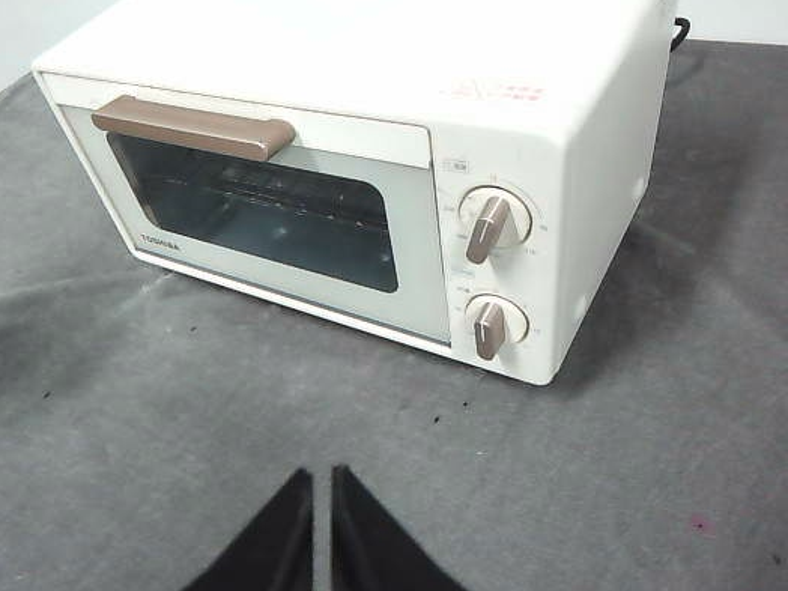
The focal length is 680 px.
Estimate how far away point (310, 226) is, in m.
0.433
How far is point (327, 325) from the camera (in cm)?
51.9
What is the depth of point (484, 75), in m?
0.324
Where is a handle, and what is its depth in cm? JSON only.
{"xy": [241, 137], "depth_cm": 36.0}
